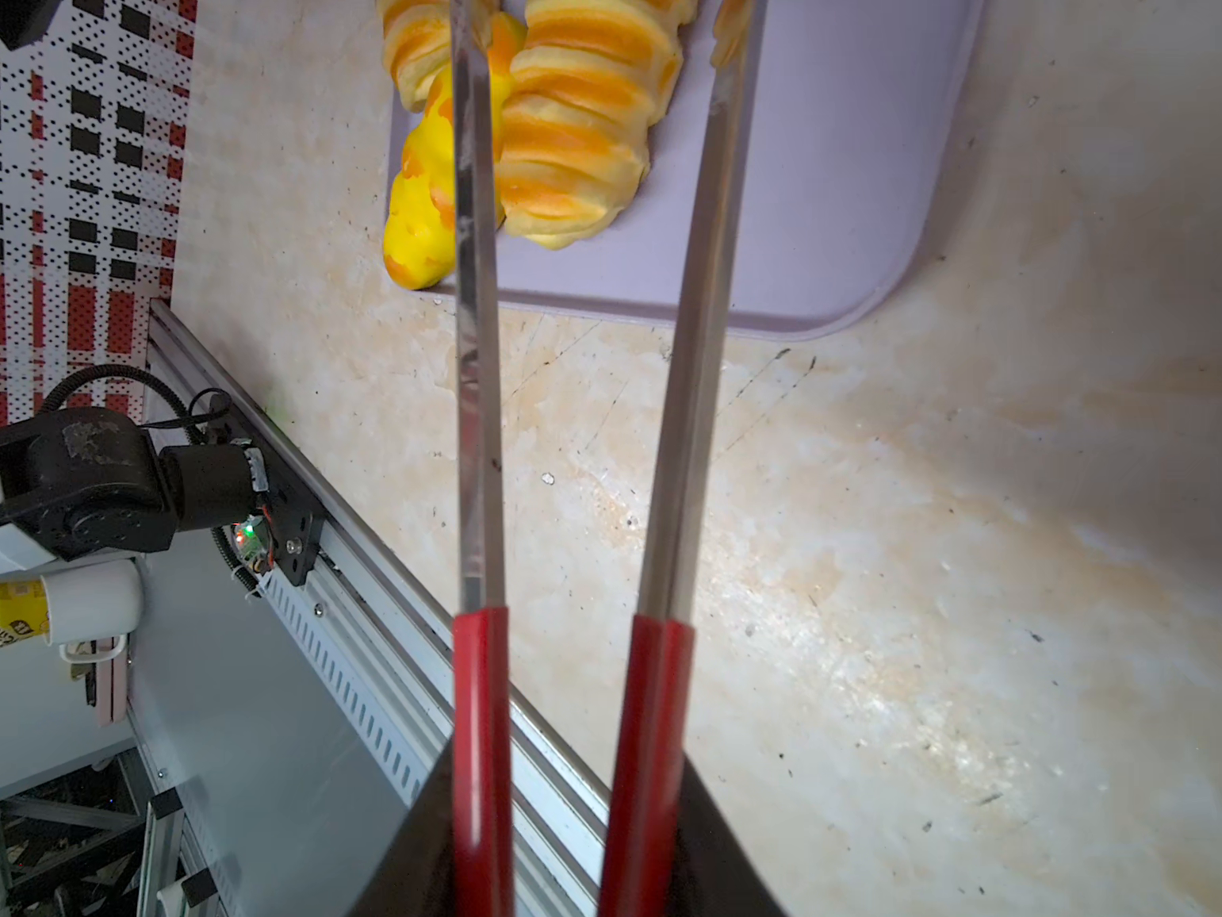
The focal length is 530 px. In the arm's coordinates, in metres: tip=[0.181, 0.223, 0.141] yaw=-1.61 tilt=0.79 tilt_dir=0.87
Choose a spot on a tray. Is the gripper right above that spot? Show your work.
Tray: pixel (864, 64)
Spot straight below the gripper: (776, 606)
Offset right in the image: about 0.029 m
Offset up in the image: about 0.168 m
Image right, in the arm's axes = (cos(yaw), sin(yaw)) = (cos(-1.61), sin(-1.61)) = (-0.039, -0.999)
Image up, in the arm's axes = (-sin(yaw), cos(yaw)) = (0.999, -0.039)
Move = offset right * image right + offset up * image up = 0.029 * (-0.039, -0.999) + 0.168 * (0.999, -0.039) = (0.167, -0.036) m
Goal = tip + move = (0.181, 0.223) + (0.167, -0.036) = (0.348, 0.187) m
Length of the move = sqrt(0.167^2 + (-0.036)^2) = 0.171 m
Lined up (within 0.02 m)? 0.171 >= 0.02, so no
